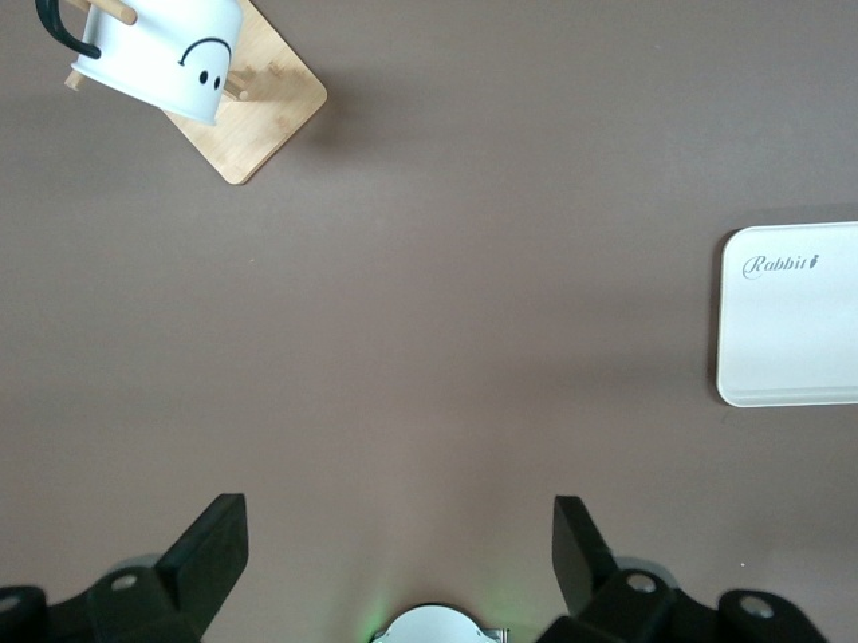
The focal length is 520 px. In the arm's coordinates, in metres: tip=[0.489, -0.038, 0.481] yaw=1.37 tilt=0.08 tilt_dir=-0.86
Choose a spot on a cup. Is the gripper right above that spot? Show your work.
Cup: pixel (168, 59)
Spot straight below the gripper: (443, 318)
Offset right in the image ≈ -0.170 m
Offset up in the image ≈ 0.212 m
Image right, in the arm's axes = (cos(yaw), sin(yaw)) = (cos(1.37), sin(1.37)) = (0.199, 0.980)
Image up, in the arm's axes = (-sin(yaw), cos(yaw)) = (-0.980, 0.199)
Move = offset right × image right + offset up × image up = -0.170 × (0.199, 0.980) + 0.212 × (-0.980, 0.199) = (-0.242, -0.124) m
Target = tip + move = (0.489, -0.038) + (-0.242, -0.124) = (0.247, -0.162) m
Distance to move = √((-0.242)² + (-0.124)²) = 0.272 m
Lined up (within 0.02 m)? 0.272 ≥ 0.02, so no
